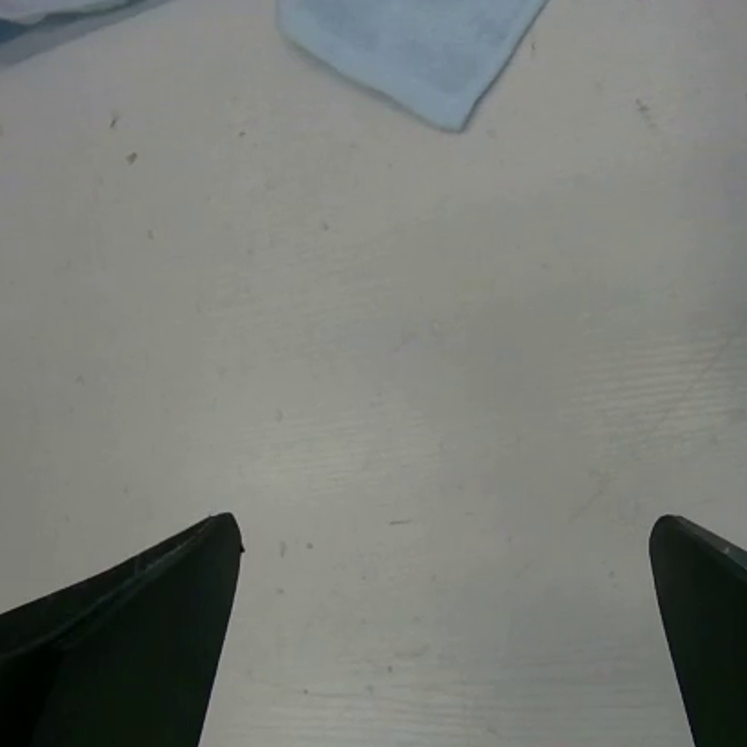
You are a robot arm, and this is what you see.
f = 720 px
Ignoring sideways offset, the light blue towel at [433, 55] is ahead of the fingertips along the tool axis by 10.4 inches.
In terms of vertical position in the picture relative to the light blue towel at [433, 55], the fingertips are further down.
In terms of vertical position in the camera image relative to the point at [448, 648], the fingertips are further up.
